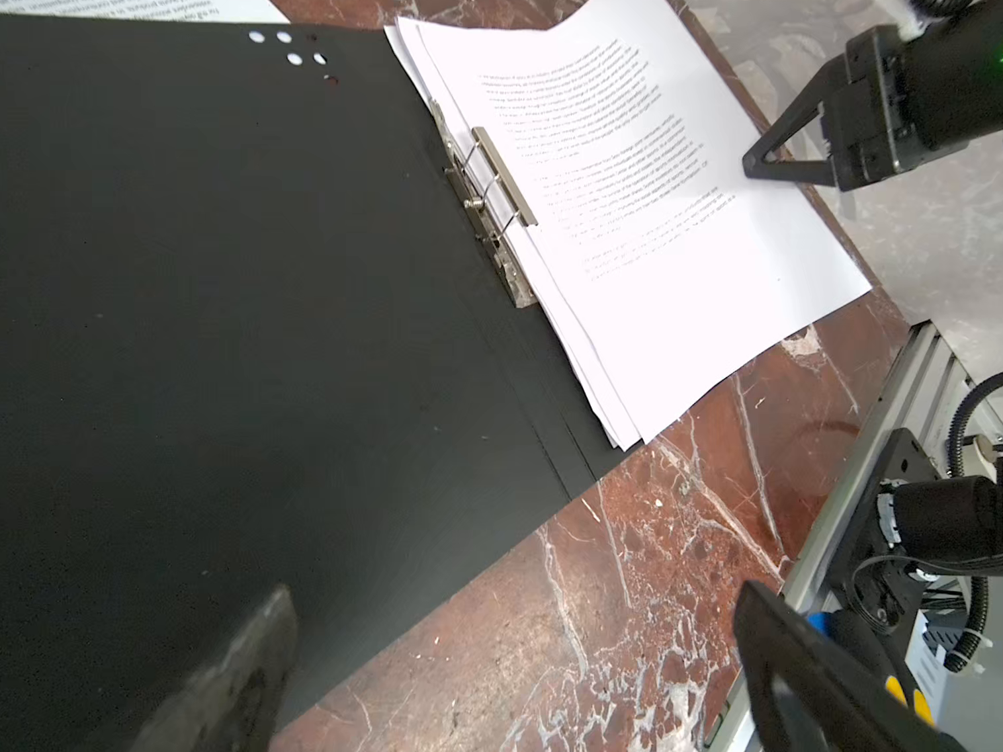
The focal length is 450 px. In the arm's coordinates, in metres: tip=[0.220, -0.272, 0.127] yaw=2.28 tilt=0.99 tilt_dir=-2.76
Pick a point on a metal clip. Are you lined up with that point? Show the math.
Metal clip: at (493, 192)
Going straight down, the gripper lands at: (389, 597)
Gap right in the picture ≈ 0.034 m
Gap up in the picture ≈ 0.205 m
Picture right, in the arm's axes = (cos(yaw), sin(yaw)) = (cos(2.28), sin(2.28)) = (-0.651, 0.759)
Picture up, in the arm's axes = (-sin(yaw), cos(yaw)) = (-0.759, -0.651)
Move = gap right × picture right + gap up × picture up = 0.034 × (-0.651, 0.759) + 0.205 × (-0.759, -0.651) = (-0.178, -0.108) m
Target = tip + move = (0.220, -0.272) + (-0.178, -0.108) = (0.042, -0.380) m
Length of the move = √((-0.178)² + (-0.108)²) = 0.208 m
Lined up (within 0.02 m)? 0.208 ≥ 0.02, so no
